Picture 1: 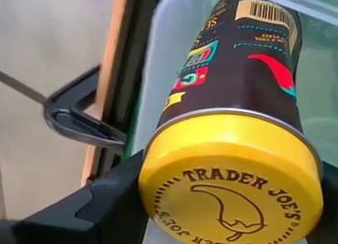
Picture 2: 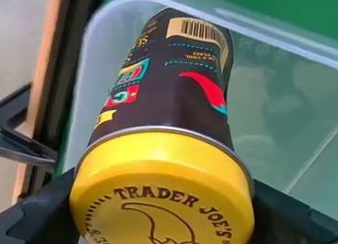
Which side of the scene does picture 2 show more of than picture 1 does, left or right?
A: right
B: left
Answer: A
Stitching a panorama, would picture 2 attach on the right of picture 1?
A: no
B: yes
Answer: B
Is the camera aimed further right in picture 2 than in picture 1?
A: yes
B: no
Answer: A
